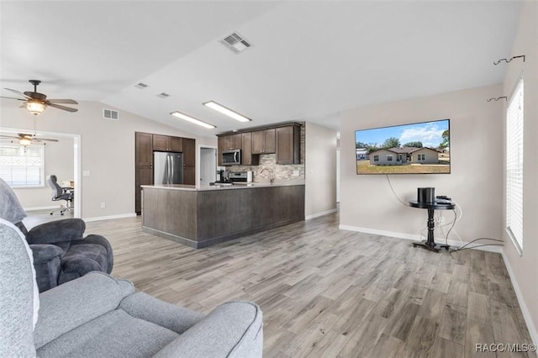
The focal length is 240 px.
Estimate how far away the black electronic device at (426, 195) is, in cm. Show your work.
Endpoints: (417, 195), (435, 195)
Actual size ~ 26.3 cm
Size in the image = 435 - 417 = 18 px
Depth = focal length * actual size / size in the image = 240 * 26.3 / 18 = 350.7 cm
